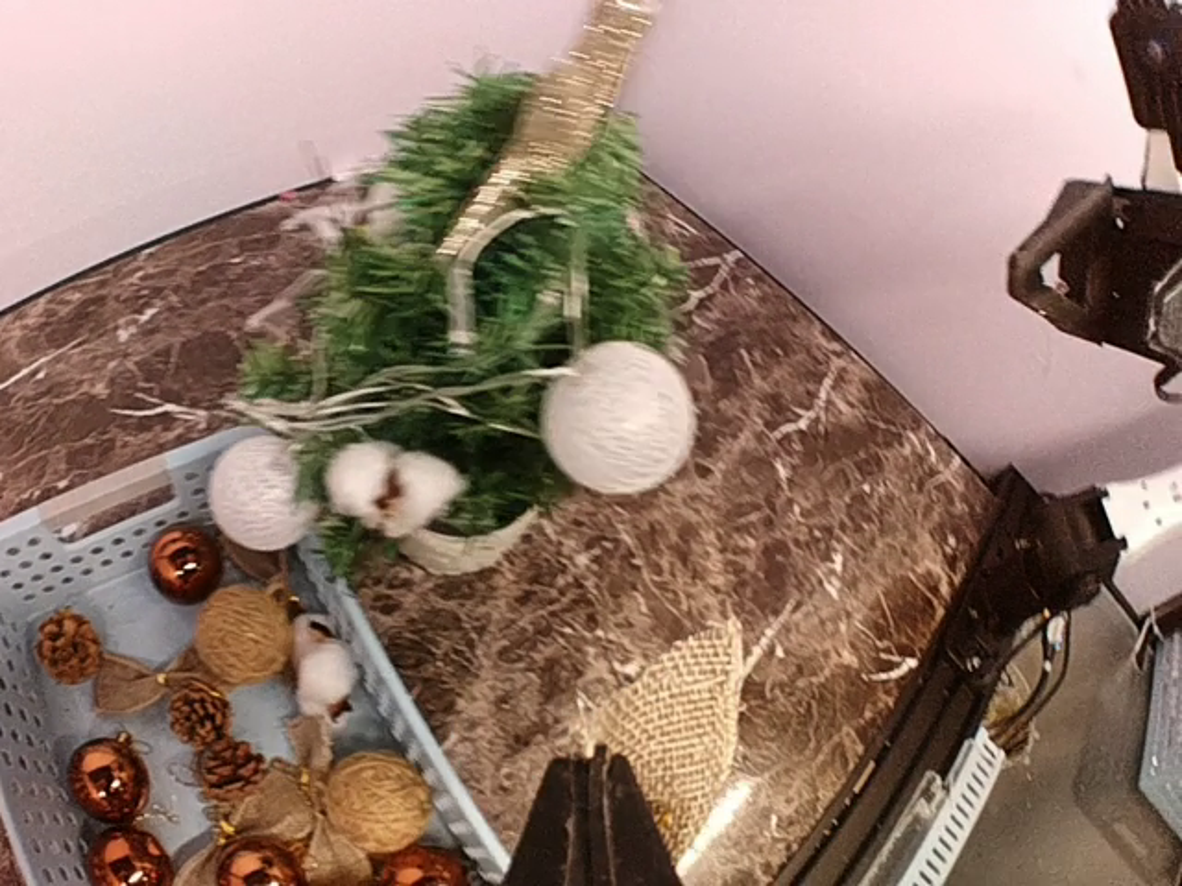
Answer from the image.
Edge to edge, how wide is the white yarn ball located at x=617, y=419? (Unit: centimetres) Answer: 5.0 cm or so.
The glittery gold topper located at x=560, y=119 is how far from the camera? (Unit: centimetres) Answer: It's about 16.2 cm away.
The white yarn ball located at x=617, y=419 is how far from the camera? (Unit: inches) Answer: Its depth is about 7.7 in.
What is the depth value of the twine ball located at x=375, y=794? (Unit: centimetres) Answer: Somewhere near 25.6 cm.
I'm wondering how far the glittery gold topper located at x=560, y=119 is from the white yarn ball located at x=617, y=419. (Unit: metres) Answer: 0.092 m or so.
